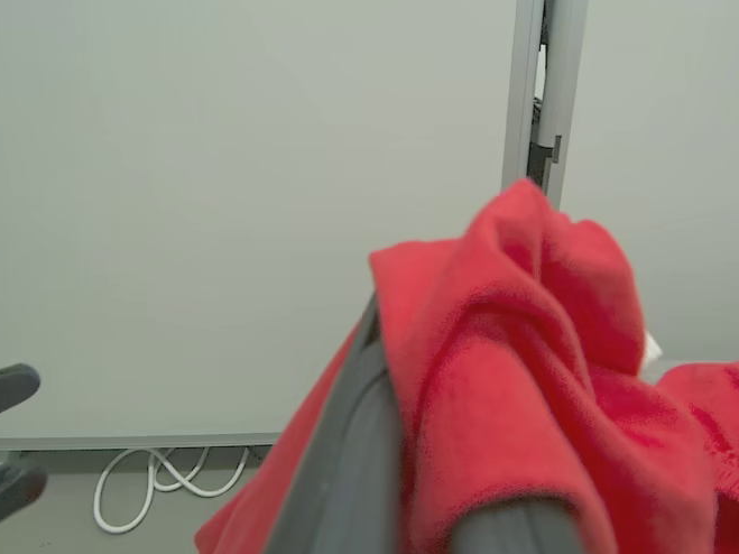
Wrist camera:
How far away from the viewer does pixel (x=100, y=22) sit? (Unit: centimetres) 58.6 cm.
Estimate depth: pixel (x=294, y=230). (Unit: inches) 26.8 in.
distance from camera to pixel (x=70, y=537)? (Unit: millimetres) 754 mm.
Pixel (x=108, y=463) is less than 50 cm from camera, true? No.
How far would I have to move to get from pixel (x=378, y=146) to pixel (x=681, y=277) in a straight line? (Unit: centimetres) 44.2 cm.
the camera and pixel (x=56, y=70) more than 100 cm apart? No.
